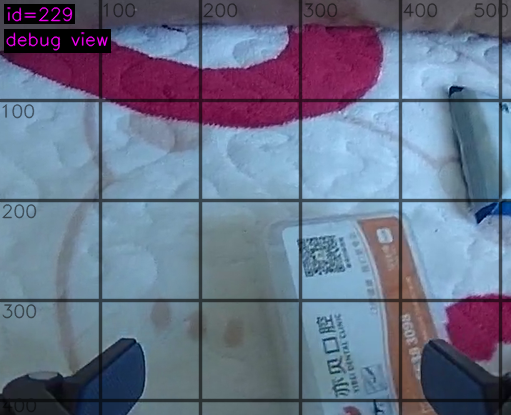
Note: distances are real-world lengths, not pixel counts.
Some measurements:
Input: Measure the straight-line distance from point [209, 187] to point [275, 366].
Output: Roughly 7.7 cm
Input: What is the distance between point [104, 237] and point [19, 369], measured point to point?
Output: Roughly 5.9 cm
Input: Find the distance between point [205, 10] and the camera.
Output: Roughly 24.0 cm
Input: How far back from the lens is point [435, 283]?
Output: Roughly 21.8 cm
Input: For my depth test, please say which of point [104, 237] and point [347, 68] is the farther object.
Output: Point [347, 68]
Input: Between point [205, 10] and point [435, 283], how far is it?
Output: Roughly 16.3 cm
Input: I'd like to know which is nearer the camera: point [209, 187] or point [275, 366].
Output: Point [275, 366]
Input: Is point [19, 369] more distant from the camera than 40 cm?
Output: No
